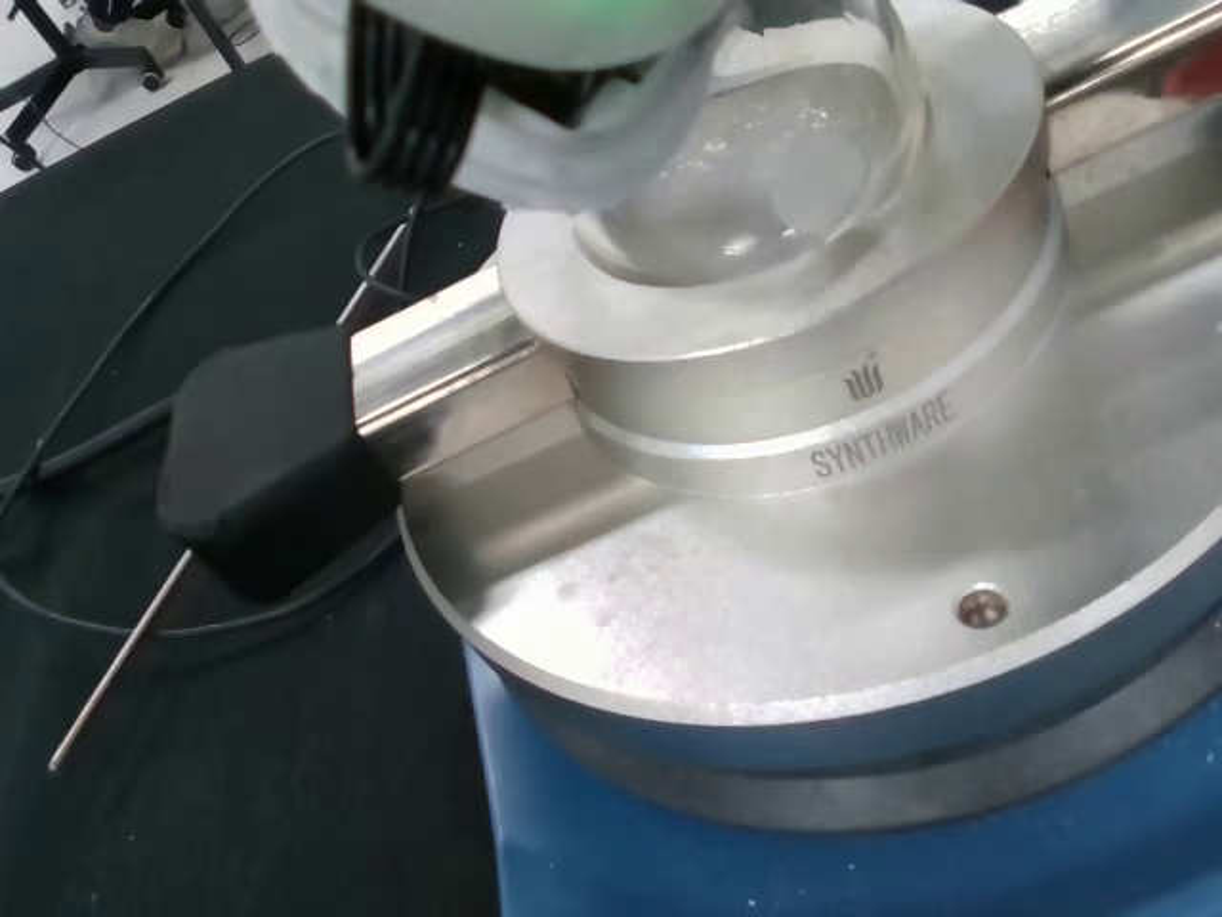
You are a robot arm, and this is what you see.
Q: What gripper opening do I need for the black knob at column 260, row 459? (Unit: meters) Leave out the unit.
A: 0.032
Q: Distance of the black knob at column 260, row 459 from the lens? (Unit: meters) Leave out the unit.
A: 0.166
